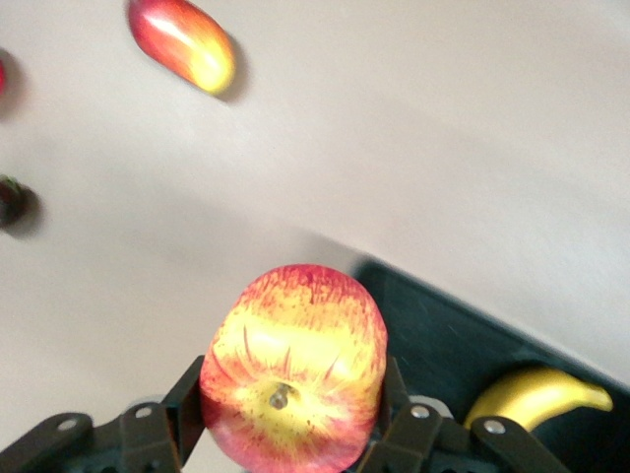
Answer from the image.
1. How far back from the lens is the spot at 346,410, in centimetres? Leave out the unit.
11.7
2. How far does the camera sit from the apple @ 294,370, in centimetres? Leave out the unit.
11.5
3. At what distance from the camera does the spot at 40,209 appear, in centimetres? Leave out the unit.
43.4
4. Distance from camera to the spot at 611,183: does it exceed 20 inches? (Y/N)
N
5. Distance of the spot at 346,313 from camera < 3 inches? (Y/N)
N
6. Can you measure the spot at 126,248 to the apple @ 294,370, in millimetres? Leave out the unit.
373
